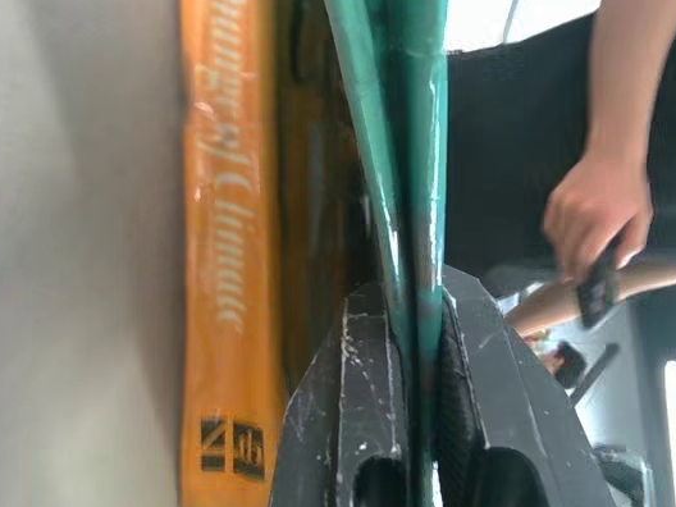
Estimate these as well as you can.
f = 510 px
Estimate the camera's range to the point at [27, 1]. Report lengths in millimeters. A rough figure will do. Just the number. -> 89
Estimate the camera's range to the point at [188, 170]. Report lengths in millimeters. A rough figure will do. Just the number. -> 120
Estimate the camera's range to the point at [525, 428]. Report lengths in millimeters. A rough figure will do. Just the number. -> 59
